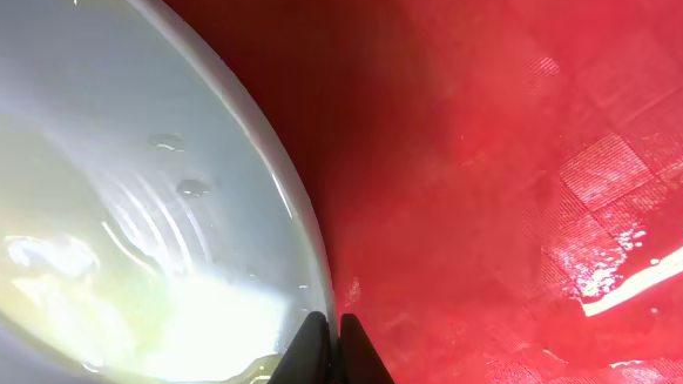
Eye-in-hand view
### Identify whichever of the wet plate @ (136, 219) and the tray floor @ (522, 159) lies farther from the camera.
Depth comparison of the wet plate @ (136, 219) and the tray floor @ (522, 159): the farther is the wet plate.

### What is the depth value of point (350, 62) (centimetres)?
The camera is separated from point (350, 62) by 7.8 centimetres.

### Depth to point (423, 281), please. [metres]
Point (423, 281) appears at a camera distance of 0.099 metres.

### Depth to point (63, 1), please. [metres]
Seen from the camera, point (63, 1) lies at a depth of 0.084 metres.

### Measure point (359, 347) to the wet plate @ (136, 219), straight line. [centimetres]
The Euclidean distance from point (359, 347) to the wet plate @ (136, 219) measures 7.9 centimetres.

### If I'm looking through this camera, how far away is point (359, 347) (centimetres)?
Measured from the camera, point (359, 347) is 7.3 centimetres away.

